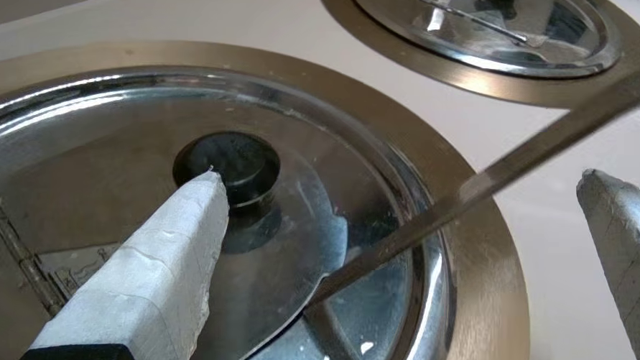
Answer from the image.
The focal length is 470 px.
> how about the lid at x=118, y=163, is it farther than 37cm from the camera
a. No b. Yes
a
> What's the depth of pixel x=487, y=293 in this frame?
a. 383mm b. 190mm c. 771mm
b
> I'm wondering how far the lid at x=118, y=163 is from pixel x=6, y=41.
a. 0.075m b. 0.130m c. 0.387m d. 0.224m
b
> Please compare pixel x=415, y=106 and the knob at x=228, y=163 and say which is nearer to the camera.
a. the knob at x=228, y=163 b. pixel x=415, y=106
a
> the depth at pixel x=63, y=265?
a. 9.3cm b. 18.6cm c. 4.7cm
b
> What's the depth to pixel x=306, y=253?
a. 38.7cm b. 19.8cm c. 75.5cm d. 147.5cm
b
